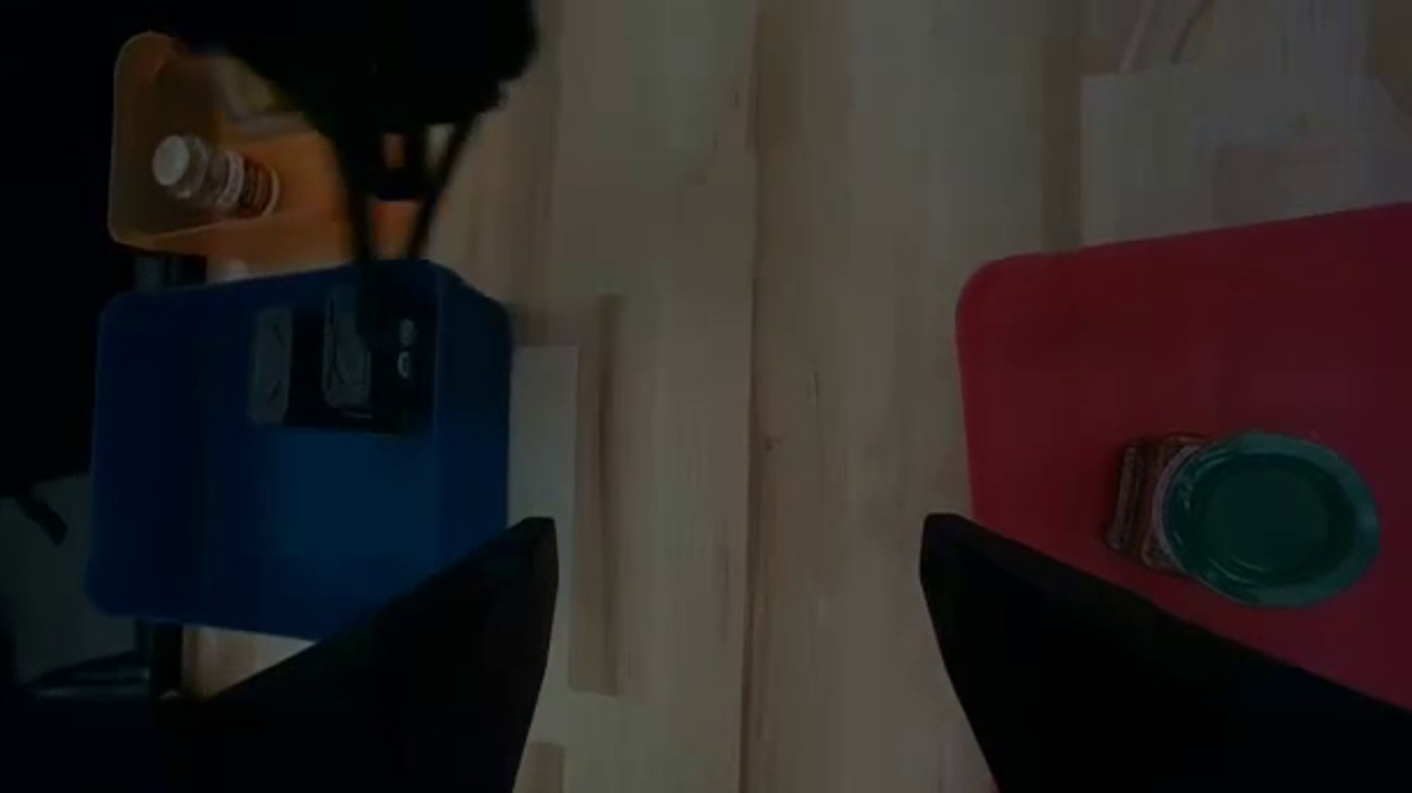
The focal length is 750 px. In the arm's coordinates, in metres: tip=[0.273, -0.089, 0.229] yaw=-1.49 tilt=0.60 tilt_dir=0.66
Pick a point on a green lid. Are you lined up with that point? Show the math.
Green lid: at (1269, 508)
Going straight down, the gripper lands at: (893, 538)
Gap right in the image ≈ 0.105 m
Gap up in the image ≈ 0.008 m
Image right, in the arm's axes = (cos(yaw), sin(yaw)) = (cos(-1.49), sin(-1.49)) = (0.081, -0.997)
Image up, in the arm's axes = (-sin(yaw), cos(yaw)) = (0.997, 0.081)
Move = gap right · image right + gap up · image up = 0.105 · (0.081, -0.997) + 0.008 · (0.997, 0.081) = (0.016, -0.104) m
Goal = tip + move = (0.273, -0.089) + (0.016, -0.104) = (0.289, -0.193) m
Distance to move = √(0.016² + (-0.104)²) = 0.105 m
Lined up (within 0.02 m)? 0.105 ≥ 0.02, so no
